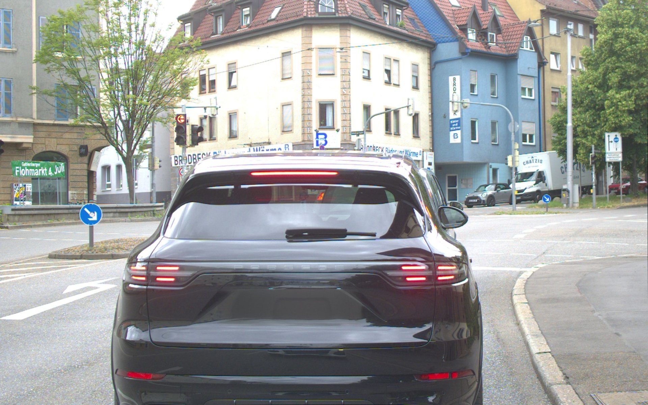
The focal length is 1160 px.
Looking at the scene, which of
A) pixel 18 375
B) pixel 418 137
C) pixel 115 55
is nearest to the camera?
pixel 18 375

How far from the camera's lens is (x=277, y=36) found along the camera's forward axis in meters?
72.0

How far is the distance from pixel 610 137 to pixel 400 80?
15.3 metres

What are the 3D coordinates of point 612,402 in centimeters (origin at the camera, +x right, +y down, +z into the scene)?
(187, 130, 742)

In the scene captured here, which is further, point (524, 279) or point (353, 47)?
point (353, 47)

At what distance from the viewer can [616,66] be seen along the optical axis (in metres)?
64.8

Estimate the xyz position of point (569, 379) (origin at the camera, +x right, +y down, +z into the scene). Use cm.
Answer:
(175, 127, 819)

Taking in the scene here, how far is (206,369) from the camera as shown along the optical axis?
5562 millimetres

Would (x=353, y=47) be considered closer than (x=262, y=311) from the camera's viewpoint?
No

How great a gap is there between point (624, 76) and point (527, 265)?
46857 mm

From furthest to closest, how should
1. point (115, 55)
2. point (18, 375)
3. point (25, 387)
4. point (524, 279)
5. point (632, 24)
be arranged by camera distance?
1. point (632, 24)
2. point (115, 55)
3. point (524, 279)
4. point (18, 375)
5. point (25, 387)

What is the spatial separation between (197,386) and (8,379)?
3.53 meters

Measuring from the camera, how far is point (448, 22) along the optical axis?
78505 millimetres

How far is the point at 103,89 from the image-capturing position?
190ft

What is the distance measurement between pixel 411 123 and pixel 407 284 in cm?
6976

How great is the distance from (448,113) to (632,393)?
71.7m

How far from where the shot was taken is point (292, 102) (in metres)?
70.8

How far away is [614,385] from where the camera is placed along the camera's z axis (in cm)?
784

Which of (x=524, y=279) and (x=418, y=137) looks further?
(x=418, y=137)

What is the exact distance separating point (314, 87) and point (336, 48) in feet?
8.82

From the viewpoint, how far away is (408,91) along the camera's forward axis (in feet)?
245

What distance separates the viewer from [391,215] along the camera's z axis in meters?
5.64

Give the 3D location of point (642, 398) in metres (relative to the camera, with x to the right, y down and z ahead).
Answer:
(2.07, 1.28, 7.47)
